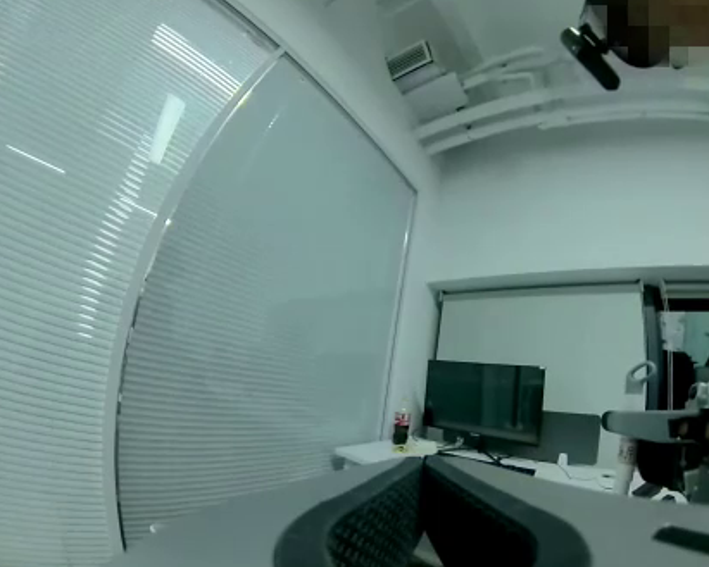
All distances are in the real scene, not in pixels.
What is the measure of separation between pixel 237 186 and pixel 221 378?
2.075 feet

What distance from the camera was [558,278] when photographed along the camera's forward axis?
1.169 meters

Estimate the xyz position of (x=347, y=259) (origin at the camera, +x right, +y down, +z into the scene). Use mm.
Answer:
(-33, -113, 1244)

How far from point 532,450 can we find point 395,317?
99.5cm

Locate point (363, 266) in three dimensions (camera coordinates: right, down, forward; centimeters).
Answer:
(4.1, -8.6, 131.0)

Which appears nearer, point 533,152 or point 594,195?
point 594,195

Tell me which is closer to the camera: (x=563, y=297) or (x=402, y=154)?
(x=563, y=297)

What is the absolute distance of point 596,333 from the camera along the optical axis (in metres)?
0.959

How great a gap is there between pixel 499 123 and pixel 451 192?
603 mm

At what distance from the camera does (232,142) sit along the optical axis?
2.936 feet

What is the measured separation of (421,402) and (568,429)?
2.968ft

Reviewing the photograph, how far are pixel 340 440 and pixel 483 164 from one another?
2063mm

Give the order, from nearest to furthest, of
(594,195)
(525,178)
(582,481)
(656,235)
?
(582,481)
(656,235)
(594,195)
(525,178)

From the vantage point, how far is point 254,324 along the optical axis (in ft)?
2.940

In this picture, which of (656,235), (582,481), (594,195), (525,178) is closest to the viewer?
(582,481)

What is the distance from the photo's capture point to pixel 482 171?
1762 mm

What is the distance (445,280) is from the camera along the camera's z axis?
1605mm

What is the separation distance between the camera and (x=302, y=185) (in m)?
1.105

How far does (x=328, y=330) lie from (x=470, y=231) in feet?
3.759

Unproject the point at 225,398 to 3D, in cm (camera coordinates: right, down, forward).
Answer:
(-43.3, 35.0, 77.8)

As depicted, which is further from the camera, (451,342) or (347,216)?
(451,342)

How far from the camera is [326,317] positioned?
1119 mm

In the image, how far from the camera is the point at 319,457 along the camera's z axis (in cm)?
96.5
